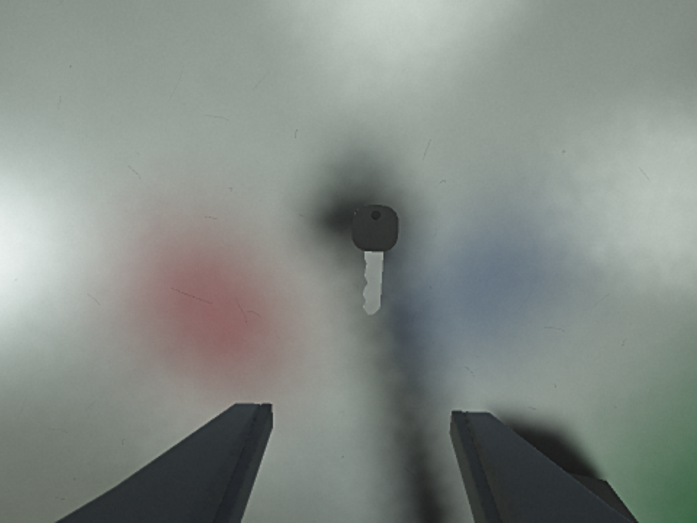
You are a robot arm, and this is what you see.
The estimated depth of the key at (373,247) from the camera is 178 mm.
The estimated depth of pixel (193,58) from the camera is 165 mm.
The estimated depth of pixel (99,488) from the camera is 216 mm.
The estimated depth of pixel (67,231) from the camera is 183 mm.
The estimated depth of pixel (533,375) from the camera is 194 mm.
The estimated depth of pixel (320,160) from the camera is 173 mm.
